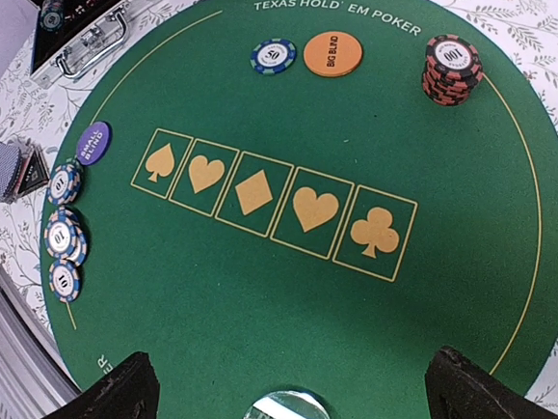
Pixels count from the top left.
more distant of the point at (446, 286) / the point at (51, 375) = The point at (51, 375)
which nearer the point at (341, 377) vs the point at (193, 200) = The point at (341, 377)
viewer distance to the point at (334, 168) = 8.9 inches
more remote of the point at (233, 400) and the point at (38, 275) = The point at (38, 275)
